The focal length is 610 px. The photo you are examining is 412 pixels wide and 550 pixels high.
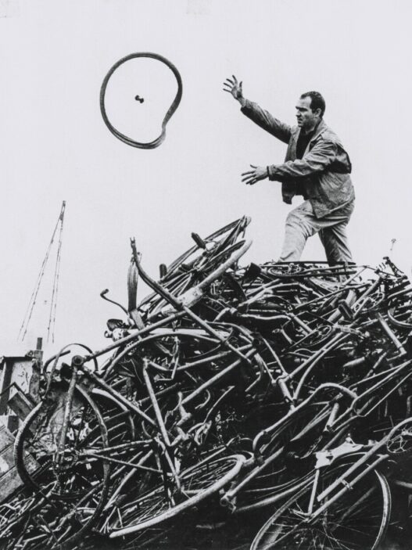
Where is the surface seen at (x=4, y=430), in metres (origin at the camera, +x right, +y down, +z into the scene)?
(-1.62, 1.25, 4.92)

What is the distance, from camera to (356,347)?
16.4ft

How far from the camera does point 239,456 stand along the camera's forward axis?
4.38 m

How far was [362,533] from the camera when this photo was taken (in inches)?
157

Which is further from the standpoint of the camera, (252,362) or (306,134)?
(306,134)

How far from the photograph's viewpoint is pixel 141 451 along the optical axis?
4609 millimetres

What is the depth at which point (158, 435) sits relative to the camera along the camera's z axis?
4.45 m

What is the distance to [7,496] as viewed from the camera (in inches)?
186

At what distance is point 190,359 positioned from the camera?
5.06 metres

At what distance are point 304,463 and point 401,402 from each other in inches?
34.1

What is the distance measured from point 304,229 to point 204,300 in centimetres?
256

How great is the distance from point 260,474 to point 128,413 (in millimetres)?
1095

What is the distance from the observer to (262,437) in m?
4.36

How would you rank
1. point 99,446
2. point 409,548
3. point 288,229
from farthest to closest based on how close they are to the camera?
point 288,229, point 99,446, point 409,548

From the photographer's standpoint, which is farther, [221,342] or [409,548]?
[221,342]

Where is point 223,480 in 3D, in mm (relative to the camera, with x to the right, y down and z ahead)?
(116, 1381, 4113)

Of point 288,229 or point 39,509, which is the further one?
point 288,229

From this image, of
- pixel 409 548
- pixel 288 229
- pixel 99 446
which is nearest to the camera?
pixel 409 548

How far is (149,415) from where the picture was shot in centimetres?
507

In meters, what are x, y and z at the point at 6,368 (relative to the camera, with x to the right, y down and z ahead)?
(-2.60, 1.22, 7.99)

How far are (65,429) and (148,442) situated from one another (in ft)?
2.04

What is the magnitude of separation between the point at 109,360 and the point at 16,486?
1.25 metres

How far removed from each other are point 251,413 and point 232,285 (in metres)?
1.10
